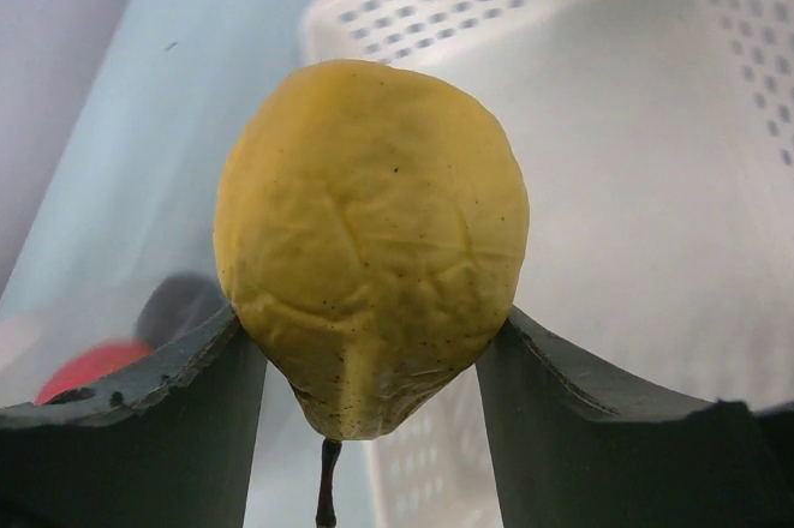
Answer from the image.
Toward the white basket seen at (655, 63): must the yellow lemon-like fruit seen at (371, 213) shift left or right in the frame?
right

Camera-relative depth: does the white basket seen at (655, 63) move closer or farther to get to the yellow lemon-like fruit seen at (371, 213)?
closer

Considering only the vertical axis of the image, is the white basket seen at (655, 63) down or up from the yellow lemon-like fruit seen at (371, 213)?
up

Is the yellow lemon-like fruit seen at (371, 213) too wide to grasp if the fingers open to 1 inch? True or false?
true

